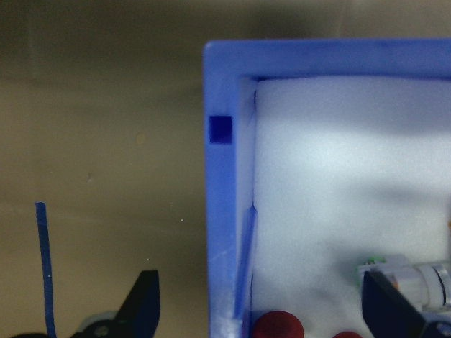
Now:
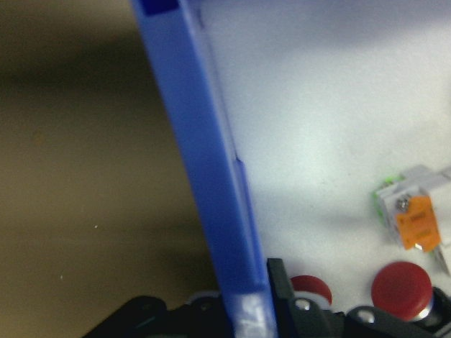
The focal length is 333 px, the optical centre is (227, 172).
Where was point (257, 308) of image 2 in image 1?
moved
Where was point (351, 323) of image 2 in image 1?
on the gripper
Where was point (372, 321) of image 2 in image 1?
on the gripper
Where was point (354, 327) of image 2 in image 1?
on the gripper
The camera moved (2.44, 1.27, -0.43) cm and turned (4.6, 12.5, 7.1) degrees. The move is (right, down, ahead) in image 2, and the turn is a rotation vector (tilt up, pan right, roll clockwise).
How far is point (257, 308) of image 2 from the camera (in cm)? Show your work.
Match in image 1: it moved, so can't triangulate
Depth ≈ 11.7 cm
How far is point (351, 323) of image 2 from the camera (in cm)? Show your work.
Match in image 1: it moves with the camera, so can't triangulate
Depth ≈ 10.1 cm
